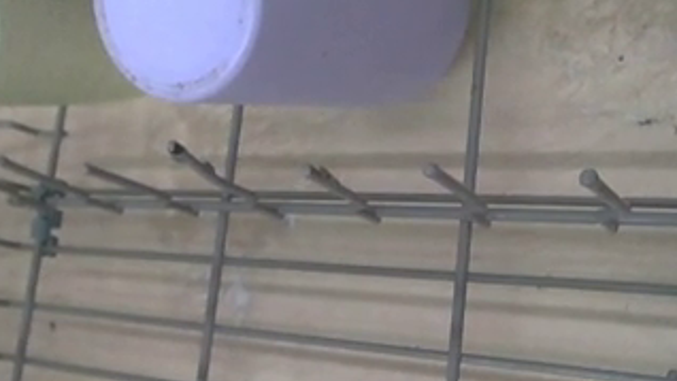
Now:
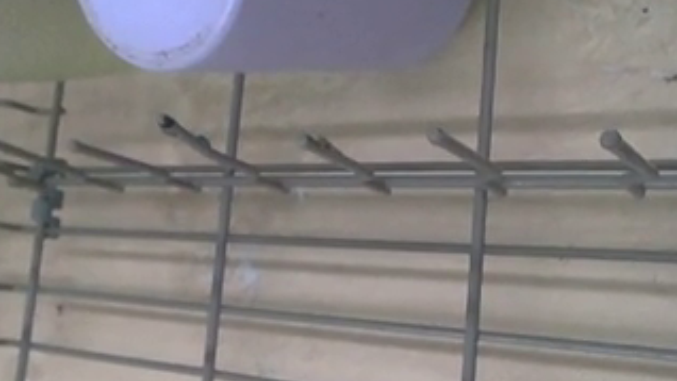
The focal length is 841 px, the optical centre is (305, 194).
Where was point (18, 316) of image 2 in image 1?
[13, 330]
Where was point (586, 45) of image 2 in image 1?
[566, 89]
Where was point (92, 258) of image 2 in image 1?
[87, 277]
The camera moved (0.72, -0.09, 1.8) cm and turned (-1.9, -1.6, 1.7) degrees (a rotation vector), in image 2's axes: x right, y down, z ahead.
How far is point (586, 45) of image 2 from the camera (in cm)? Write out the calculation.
In image 1: (566, 89)
Lens distortion: small
With the camera's turn undone = (566, 89) rotated by (1.9, 1.6, -1.7) degrees = (590, 51)
Shift in y = 51 − 45 = 6 px, too small to triangulate
Estimated depth ≈ 31.1 cm
